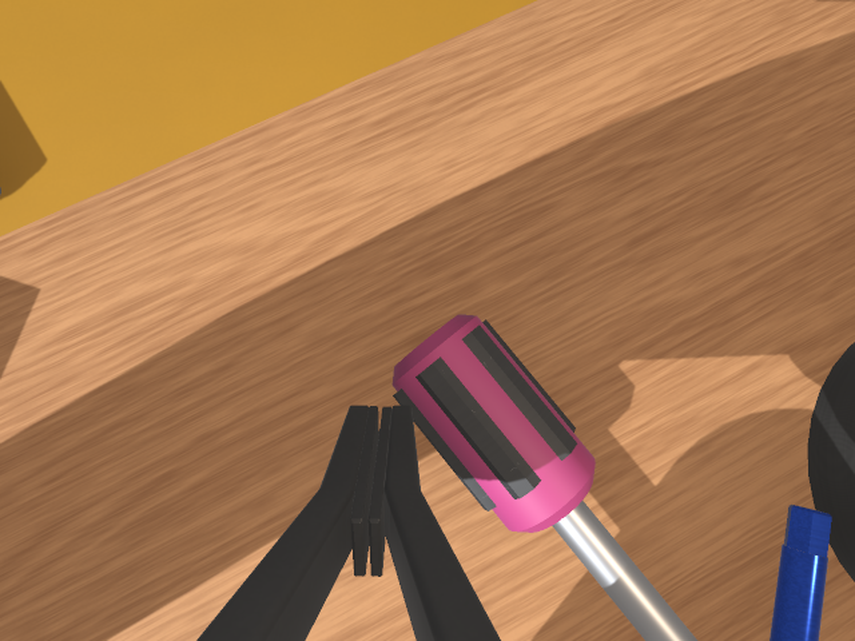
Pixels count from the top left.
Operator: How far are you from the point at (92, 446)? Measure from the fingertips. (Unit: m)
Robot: 0.078 metres.
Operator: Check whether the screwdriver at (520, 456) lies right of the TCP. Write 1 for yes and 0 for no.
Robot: 1
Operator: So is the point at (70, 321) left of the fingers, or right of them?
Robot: Left.
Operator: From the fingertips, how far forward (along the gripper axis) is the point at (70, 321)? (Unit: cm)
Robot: 3.3 centimetres.
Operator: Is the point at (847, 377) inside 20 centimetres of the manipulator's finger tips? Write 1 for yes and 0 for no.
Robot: 1
